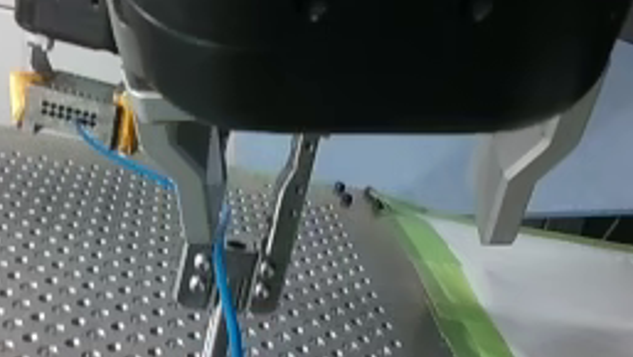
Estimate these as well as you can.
Do you think the clip at (x=264, y=272) or the held connector at (x=70, y=104) is closer to the camera?
The clip.
How long would a straight line from the held connector at (x=70, y=104) to the clip at (x=264, y=272) be?
0.172 metres.
Give the depth of the spot at pixel (x=43, y=151) relative to the camera.
0.611 metres.
